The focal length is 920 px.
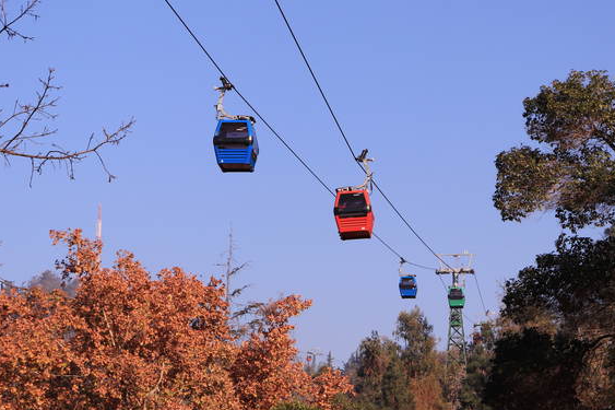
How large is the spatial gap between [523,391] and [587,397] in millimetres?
2188

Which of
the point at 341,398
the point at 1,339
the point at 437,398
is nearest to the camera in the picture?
the point at 1,339

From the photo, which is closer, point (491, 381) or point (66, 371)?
point (66, 371)

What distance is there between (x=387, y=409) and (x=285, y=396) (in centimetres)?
4543

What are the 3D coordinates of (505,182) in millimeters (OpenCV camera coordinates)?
(6683, -775, 31050)

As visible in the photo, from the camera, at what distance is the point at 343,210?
91.5 ft

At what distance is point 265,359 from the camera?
30.4 m

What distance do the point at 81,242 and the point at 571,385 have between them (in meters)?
16.3

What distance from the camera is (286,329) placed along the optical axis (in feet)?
99.8

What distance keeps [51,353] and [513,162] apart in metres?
16.2

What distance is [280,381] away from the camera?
30.4 m

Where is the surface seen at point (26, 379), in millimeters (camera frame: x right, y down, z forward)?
(-7163, 4460, 23783)

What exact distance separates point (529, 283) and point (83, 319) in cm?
1444

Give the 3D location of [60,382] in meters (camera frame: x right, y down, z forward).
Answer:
(-7.12, 5.11, 26.87)

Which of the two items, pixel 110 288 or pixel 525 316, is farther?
pixel 525 316

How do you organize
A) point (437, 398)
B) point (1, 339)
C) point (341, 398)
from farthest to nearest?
point (437, 398), point (341, 398), point (1, 339)

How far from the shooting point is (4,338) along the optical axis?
24.0 metres

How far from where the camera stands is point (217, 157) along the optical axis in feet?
75.9

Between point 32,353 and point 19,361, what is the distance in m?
0.89

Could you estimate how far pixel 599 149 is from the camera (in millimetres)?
29880

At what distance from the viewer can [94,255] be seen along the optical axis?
2850cm

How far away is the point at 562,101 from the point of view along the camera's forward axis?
30.3m
